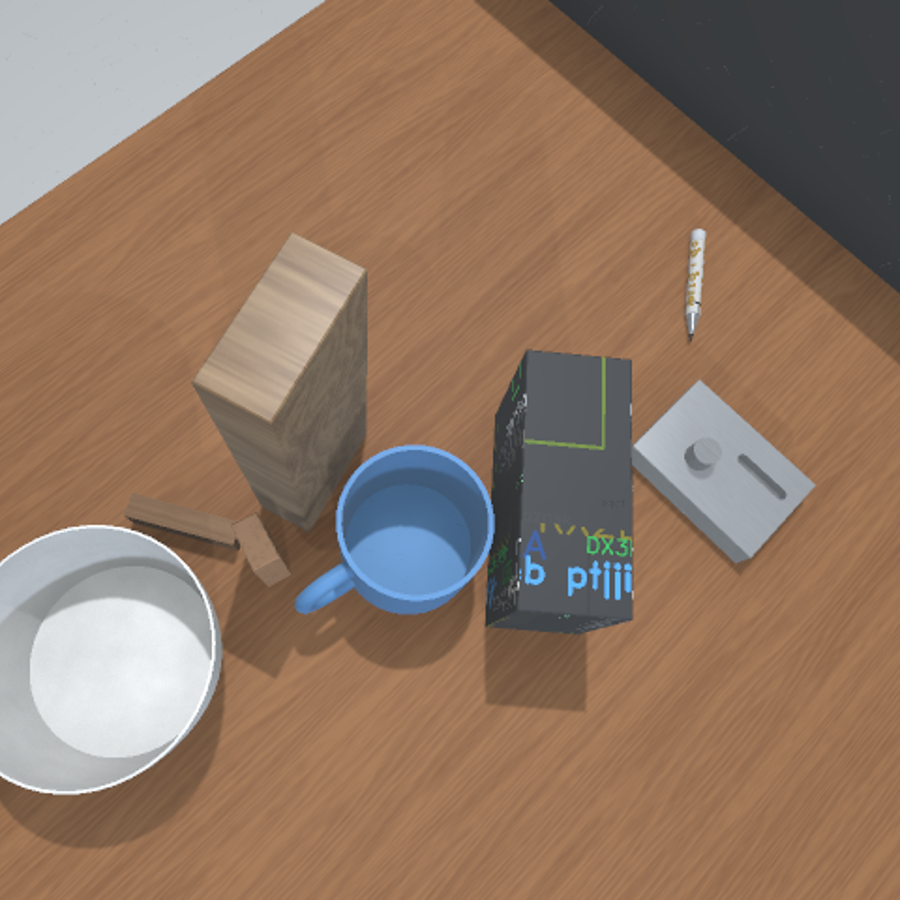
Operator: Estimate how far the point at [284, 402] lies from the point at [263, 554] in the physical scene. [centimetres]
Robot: about 15.4 centimetres
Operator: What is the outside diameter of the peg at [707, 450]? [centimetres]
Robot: about 1.8 centimetres
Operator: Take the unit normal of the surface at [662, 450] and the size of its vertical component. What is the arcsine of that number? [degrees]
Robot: about 90°
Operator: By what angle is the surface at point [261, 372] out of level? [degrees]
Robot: about 0°
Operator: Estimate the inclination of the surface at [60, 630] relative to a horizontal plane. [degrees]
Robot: about 0°
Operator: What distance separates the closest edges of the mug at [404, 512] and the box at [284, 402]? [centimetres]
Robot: about 1.7 centimetres
